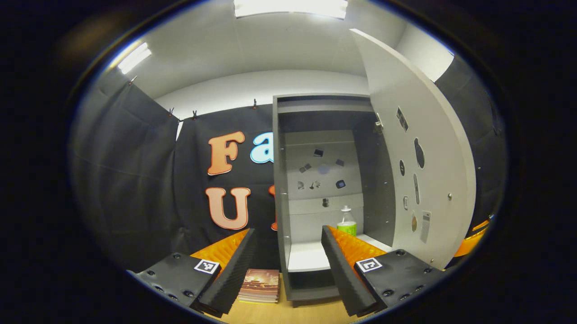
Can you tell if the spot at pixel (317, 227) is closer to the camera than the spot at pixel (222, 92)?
yes
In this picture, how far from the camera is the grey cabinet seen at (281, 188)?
405 millimetres
